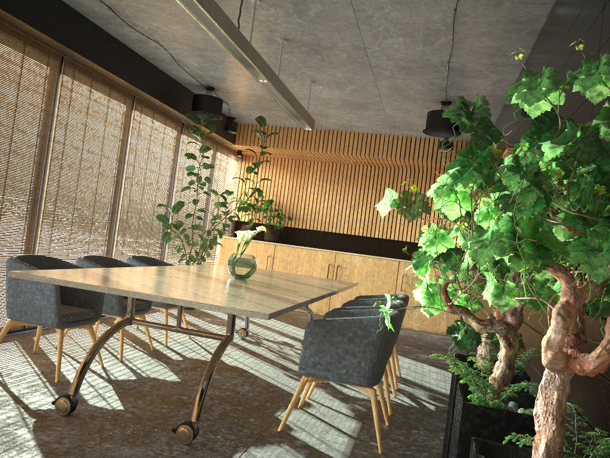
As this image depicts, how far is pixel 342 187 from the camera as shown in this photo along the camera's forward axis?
10.9 meters

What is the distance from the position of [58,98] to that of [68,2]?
103cm

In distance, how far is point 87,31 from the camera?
5.82 meters

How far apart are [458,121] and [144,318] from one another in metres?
4.93

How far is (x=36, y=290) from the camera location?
4.30 meters

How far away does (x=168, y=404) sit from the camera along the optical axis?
406cm

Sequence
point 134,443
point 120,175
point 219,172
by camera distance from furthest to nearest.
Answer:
point 219,172 > point 120,175 > point 134,443

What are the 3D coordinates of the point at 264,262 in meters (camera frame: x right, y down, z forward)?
(-0.82, 0.67, 10.57)

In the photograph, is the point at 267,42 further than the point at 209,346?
No

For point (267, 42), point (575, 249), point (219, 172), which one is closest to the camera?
point (575, 249)

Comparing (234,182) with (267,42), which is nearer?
(267,42)

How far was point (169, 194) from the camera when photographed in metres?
8.55

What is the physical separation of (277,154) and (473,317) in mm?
9109

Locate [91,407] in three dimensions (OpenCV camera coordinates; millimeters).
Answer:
(-1527, 1276, 3778)

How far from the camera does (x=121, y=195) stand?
7.26 meters

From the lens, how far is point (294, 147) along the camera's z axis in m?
10.00

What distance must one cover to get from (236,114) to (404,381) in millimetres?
5801

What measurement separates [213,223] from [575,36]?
7326 millimetres

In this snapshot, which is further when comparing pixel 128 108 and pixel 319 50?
pixel 128 108

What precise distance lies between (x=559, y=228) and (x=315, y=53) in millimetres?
4968

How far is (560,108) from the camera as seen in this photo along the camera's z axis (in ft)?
11.4

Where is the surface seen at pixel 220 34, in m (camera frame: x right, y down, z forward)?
(-0.66, -1.51, 4.11)

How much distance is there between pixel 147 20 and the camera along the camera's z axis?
18.5 feet
